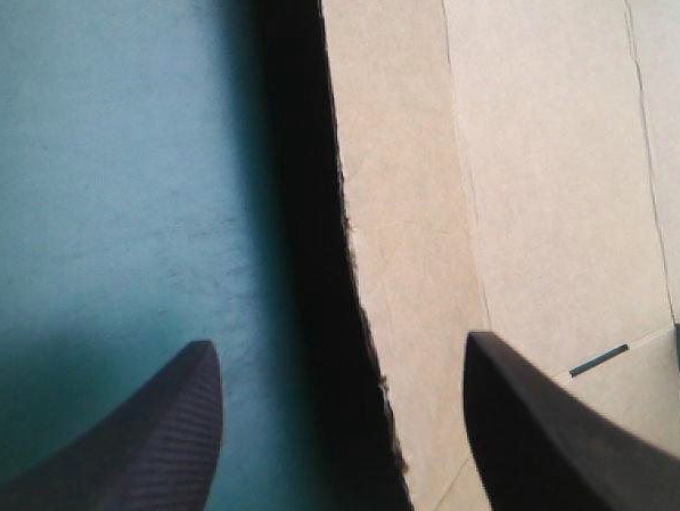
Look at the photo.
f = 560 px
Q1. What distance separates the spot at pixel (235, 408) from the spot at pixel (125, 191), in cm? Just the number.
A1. 7.6

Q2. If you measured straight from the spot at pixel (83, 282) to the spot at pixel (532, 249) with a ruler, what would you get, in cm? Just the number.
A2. 21.2

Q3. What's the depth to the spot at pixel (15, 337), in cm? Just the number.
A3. 14.4

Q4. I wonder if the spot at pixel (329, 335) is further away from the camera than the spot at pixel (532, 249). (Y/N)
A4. N

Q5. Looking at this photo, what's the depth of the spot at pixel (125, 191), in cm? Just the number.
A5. 16.1

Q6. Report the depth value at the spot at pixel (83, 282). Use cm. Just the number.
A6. 15.4

